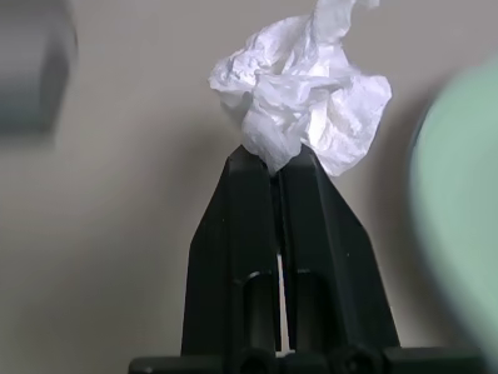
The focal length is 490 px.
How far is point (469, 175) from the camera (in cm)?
21.1
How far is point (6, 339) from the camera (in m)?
0.18
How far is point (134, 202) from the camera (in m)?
0.21
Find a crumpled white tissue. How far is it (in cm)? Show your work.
Position in the image: (303, 89)
Opposite edges: (283, 20), (362, 157)
Span in pixels = √((362 − 283)² + (157 − 20)²) = 158 px
Actual span ≈ 4.4 cm
Distance from the camera = focal length × actual span / span in pixels = 490 × 4.4 / 158 = 13.6 cm
